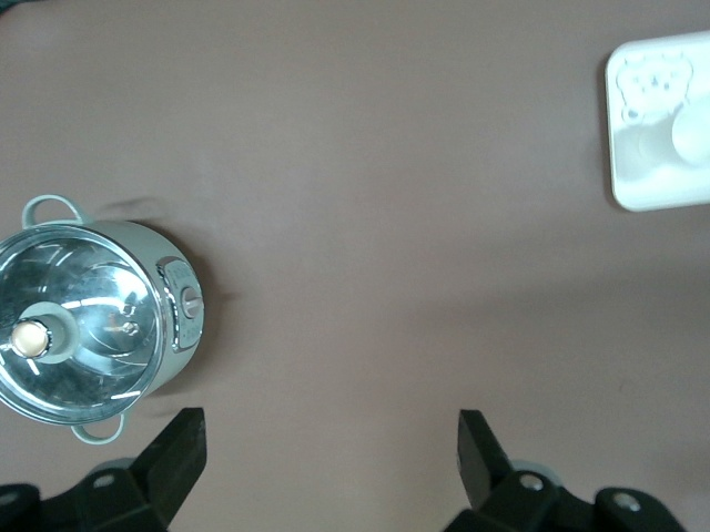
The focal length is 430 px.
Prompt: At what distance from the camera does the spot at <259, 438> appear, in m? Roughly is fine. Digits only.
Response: 0.65

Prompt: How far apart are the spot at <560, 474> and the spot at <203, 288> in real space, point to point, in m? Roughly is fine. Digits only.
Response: 0.60

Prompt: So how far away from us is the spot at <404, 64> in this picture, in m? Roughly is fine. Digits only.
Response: 0.59

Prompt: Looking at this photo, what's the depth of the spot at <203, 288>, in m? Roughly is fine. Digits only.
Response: 0.63

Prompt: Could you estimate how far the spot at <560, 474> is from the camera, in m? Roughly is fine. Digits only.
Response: 0.64

